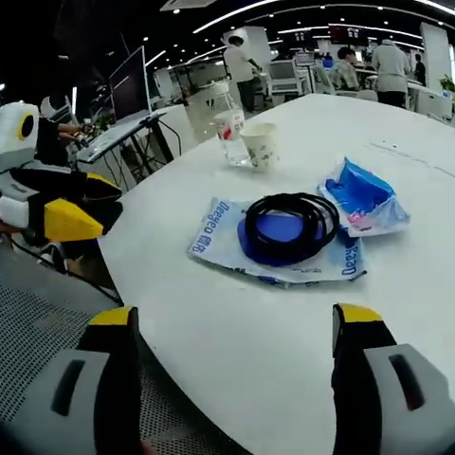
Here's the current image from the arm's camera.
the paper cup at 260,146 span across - 47 mm
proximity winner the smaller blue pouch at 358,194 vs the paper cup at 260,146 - the smaller blue pouch
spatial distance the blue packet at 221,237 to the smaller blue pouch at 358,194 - 192 mm
